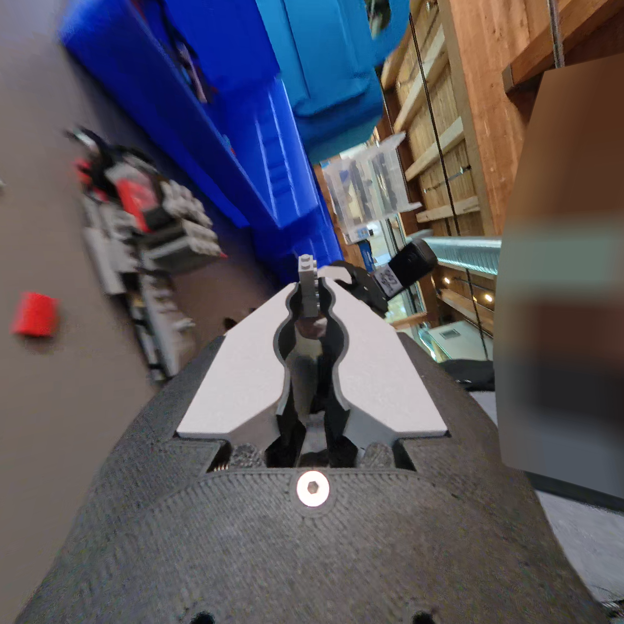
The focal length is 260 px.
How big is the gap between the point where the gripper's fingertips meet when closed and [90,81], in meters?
0.188

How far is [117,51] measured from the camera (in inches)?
5.76

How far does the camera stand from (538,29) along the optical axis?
2.698 metres

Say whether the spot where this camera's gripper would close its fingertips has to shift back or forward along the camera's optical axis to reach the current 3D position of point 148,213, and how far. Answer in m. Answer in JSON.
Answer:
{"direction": "back", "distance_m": 0.030}

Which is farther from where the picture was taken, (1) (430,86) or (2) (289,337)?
(1) (430,86)

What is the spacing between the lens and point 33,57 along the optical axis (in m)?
0.131

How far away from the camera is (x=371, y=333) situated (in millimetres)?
96

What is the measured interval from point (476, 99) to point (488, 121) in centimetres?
28.3

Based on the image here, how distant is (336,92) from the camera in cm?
46.1

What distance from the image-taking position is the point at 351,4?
0.423 metres

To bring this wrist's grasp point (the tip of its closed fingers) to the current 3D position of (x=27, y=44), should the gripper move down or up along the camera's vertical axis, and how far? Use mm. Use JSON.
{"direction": "up", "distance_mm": 116}

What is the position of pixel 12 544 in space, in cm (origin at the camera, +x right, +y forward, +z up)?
(-8.8, 7.7, -6.8)

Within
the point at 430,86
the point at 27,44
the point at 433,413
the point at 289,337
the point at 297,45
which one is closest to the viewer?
the point at 433,413

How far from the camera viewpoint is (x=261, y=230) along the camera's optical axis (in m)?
0.301

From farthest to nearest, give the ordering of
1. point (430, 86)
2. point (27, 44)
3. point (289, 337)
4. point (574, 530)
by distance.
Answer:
point (430, 86) → point (574, 530) → point (27, 44) → point (289, 337)

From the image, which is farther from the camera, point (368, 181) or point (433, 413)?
point (368, 181)

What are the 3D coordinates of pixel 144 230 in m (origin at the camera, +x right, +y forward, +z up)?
(-0.080, 0.125, 0.039)

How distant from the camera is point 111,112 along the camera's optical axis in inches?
6.80

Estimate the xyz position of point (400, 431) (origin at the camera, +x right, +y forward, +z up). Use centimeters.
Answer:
(2.2, 6.4, -2.9)

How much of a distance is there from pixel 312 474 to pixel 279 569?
0.049 ft

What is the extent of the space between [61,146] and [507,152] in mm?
4290

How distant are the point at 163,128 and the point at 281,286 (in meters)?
0.263

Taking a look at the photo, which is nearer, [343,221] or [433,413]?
[433,413]

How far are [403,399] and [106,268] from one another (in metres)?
0.141

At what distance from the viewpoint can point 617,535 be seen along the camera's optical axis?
0.651 feet

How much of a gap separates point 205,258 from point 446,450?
0.138 metres

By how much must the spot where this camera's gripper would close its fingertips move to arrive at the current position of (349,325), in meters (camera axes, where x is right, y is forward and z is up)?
(0.014, -0.053, -0.021)
